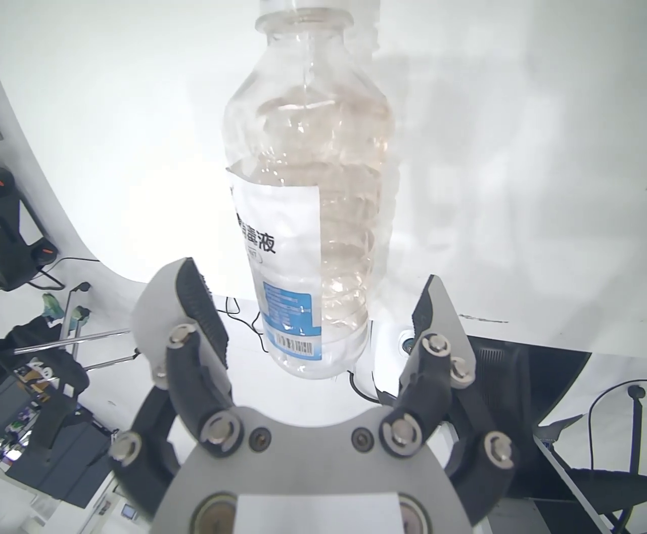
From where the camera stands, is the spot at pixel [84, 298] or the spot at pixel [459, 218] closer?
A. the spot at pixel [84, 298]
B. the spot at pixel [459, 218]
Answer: B
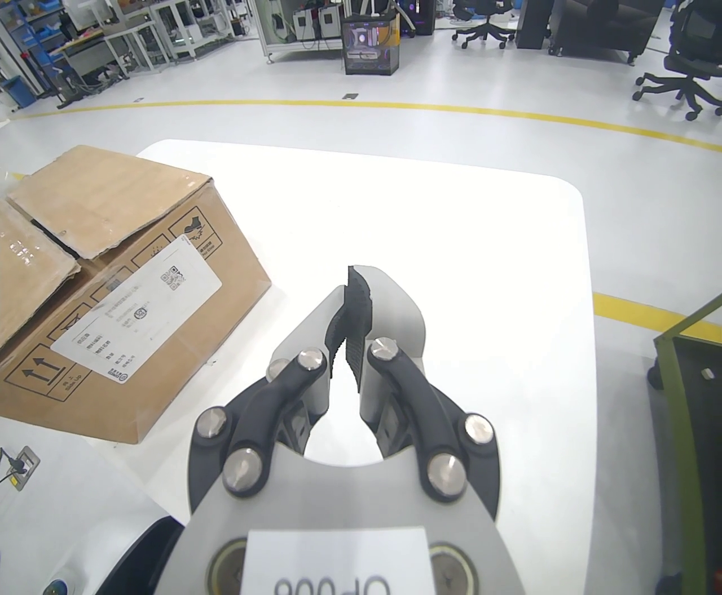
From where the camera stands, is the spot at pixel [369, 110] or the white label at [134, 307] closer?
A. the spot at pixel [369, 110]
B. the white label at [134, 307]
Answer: B
